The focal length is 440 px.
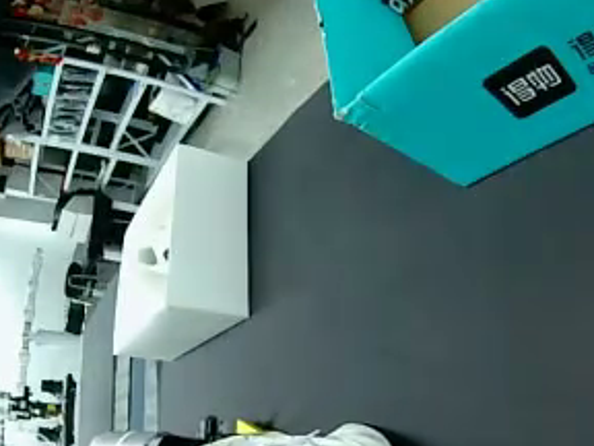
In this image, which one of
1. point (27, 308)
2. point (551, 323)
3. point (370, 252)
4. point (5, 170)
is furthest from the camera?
point (5, 170)

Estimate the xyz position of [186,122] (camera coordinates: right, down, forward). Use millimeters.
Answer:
(-958, -934, 3757)

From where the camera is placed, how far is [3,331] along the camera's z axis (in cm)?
393.5

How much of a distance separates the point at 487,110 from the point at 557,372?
20.0cm

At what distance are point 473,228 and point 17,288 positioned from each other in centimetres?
514.2

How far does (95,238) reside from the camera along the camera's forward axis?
11.225 feet

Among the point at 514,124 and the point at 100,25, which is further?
the point at 100,25

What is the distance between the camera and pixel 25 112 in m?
3.288

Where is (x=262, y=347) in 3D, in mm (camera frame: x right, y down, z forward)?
(-50, 183, 618)

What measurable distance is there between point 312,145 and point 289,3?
284.4 centimetres

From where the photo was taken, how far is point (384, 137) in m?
0.334

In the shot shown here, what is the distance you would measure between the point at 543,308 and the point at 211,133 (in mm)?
3554

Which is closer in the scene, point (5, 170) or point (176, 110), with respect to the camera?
point (176, 110)

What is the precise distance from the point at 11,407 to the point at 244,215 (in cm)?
142.2

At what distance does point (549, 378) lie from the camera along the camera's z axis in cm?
27.1

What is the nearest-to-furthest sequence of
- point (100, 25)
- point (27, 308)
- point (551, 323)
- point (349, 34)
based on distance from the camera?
point (551, 323) → point (349, 34) → point (100, 25) → point (27, 308)

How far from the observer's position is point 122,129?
3.843m

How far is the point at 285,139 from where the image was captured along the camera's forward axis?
0.720 m

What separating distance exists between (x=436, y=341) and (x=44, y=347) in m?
4.411

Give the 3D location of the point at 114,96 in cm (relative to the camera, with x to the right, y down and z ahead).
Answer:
(-181.7, -141.2, 410.1)

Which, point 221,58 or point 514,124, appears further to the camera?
point 221,58

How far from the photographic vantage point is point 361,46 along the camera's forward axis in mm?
393

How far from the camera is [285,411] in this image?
528 mm
